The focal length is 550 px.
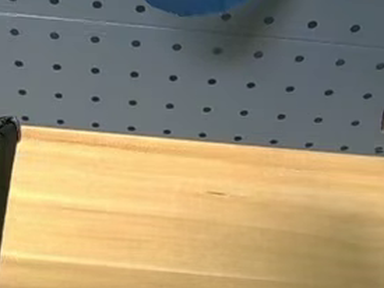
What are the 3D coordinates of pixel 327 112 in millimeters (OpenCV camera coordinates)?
(81, -19, 338)

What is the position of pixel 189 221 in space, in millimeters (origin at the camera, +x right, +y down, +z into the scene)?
(-2, 43, 319)

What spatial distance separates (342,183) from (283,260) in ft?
0.22

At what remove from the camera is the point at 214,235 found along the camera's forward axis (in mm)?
316

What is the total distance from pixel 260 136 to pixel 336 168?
5.0 cm

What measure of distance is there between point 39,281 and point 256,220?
0.12 meters

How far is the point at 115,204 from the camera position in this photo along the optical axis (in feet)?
1.05

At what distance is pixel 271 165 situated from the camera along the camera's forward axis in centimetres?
35.1

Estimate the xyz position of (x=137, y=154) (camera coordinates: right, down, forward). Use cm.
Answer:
(-3.4, 0.6, 34.5)

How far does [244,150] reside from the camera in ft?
1.17

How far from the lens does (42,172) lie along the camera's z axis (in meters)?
0.33

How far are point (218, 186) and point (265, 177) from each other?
0.101 feet

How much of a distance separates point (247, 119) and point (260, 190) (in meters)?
0.04

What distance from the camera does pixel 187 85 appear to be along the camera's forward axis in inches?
12.76

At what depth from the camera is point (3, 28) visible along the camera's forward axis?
0.29 metres

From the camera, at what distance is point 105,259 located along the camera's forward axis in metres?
0.30

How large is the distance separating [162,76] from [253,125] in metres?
0.07

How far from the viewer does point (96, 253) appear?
0.987ft
